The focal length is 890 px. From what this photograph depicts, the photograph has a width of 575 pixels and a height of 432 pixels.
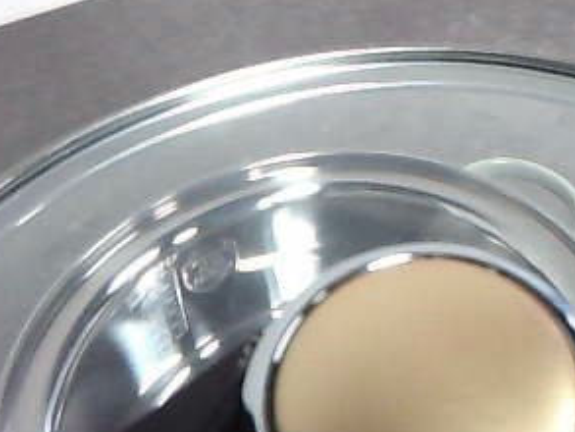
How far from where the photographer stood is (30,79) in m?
0.698

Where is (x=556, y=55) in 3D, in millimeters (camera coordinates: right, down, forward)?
(206, -124, 663)

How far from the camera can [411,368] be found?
0.326 feet

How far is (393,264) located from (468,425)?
24 millimetres

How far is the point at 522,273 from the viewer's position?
10.5 centimetres

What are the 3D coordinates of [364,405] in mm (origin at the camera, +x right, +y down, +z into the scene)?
(8, 21, 97)

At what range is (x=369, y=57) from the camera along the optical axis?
0.231 meters

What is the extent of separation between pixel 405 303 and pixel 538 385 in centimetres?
1.9

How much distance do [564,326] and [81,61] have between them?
0.647 metres

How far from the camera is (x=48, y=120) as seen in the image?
66.3cm

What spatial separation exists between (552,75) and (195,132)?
9.6 centimetres

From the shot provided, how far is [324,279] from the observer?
110 mm

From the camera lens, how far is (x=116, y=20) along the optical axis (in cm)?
74.2

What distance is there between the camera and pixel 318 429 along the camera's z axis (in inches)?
3.79

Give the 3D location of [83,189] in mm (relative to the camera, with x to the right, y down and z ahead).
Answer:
(-46, -6, 212)

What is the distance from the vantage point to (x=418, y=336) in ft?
0.334
